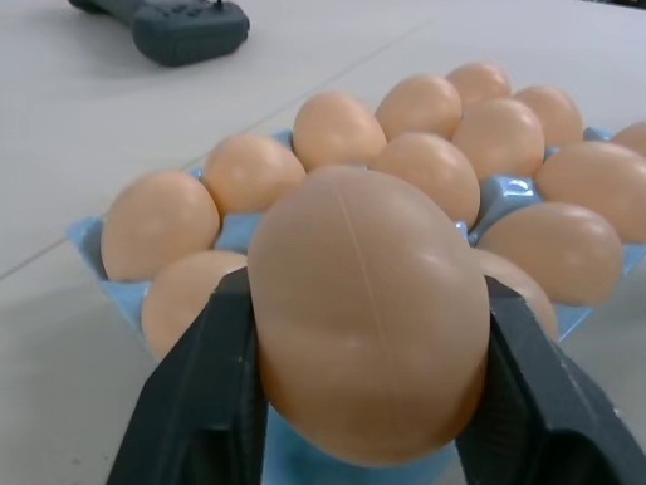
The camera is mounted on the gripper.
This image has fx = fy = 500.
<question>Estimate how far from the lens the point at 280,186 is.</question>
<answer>19.1 centimetres.</answer>
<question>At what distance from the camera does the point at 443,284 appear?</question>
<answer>6.9 centimetres.</answer>
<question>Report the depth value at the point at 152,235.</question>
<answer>15.3 centimetres.</answer>
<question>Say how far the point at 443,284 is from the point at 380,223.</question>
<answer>1.2 centimetres.</answer>
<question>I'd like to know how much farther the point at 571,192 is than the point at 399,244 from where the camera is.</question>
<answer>10.7 centimetres.</answer>
